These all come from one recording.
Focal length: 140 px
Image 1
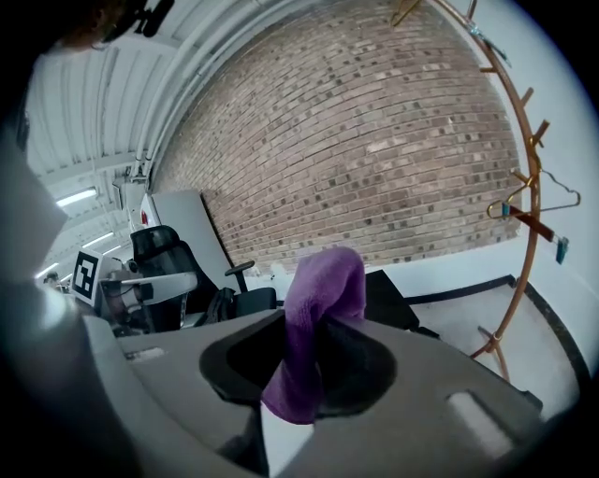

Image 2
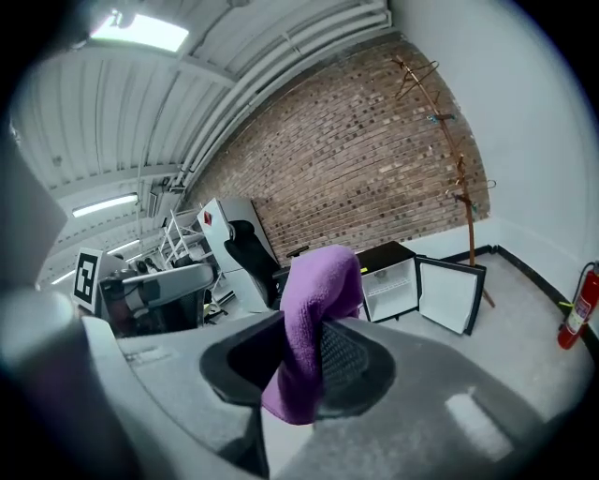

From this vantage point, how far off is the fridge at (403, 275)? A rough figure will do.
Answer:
84 cm
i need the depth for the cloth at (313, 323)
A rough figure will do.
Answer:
9 cm
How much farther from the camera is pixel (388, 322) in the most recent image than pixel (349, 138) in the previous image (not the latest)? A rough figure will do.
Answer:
18 cm
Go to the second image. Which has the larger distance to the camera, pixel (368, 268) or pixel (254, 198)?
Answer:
pixel (254, 198)
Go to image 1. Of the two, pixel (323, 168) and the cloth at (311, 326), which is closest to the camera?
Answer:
the cloth at (311, 326)
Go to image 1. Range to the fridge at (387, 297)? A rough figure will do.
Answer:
46 cm
